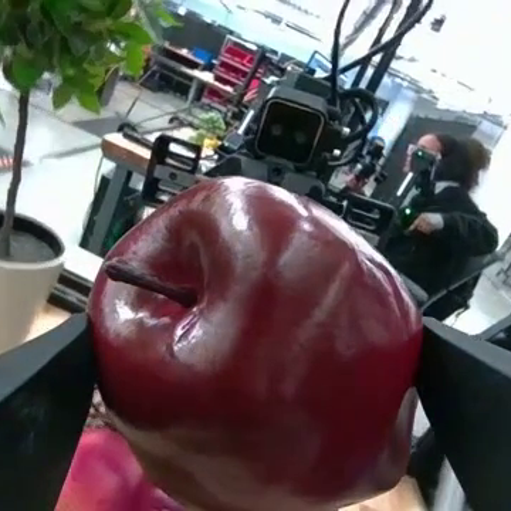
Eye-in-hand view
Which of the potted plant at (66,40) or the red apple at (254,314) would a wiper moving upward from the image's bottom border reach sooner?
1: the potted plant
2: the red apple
2
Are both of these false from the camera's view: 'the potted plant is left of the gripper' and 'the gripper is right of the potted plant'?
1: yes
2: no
2
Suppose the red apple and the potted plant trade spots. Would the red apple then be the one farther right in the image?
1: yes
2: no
2
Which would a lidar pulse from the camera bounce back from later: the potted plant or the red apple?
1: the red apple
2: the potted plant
2
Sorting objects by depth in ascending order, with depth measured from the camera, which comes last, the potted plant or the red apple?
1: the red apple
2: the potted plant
2
